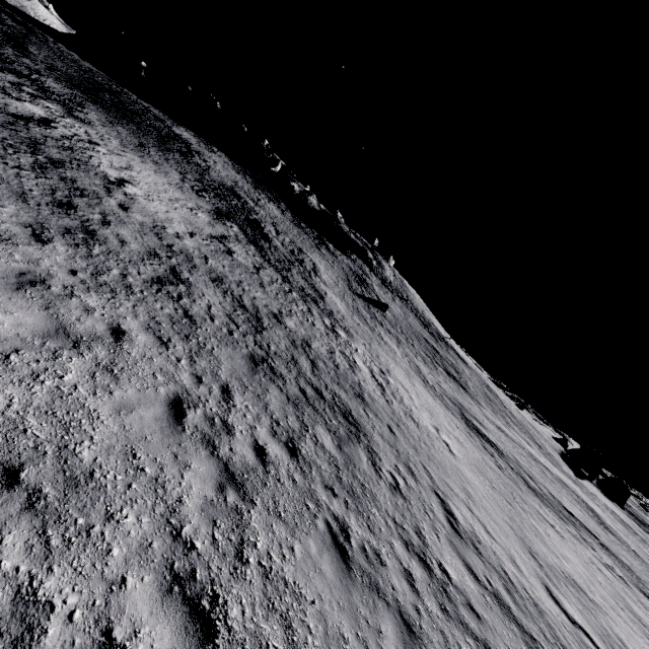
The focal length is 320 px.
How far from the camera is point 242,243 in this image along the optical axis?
24.3 meters

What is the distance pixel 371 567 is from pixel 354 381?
9607mm

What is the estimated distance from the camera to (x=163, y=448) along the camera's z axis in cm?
543

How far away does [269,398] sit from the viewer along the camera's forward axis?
921 centimetres

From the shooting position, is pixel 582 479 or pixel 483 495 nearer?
pixel 483 495

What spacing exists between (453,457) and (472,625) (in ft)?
34.6

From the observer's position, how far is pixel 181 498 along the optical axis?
4.89m

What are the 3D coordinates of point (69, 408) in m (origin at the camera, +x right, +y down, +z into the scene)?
(-3.86, 1.26, 4.91)

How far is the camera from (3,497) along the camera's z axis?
3523 mm

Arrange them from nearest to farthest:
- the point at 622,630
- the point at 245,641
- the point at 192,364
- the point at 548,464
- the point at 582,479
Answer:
1. the point at 245,641
2. the point at 192,364
3. the point at 622,630
4. the point at 548,464
5. the point at 582,479

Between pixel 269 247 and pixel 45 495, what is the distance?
88.4 ft

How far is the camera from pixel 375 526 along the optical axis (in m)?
7.54

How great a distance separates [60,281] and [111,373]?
306 cm

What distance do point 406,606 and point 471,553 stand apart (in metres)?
4.61

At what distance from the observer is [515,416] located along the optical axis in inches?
2286

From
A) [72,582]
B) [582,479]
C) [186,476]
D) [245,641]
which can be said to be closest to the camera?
[72,582]

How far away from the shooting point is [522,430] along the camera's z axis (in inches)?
2055

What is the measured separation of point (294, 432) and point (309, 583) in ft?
12.2

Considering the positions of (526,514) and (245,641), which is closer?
(245,641)

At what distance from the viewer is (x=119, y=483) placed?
446 cm

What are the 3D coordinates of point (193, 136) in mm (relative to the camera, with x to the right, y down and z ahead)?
(-19159, -27445, 47344)

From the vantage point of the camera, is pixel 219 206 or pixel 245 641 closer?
pixel 245 641

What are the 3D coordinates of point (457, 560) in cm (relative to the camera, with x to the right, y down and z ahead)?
(358, 632, 870)
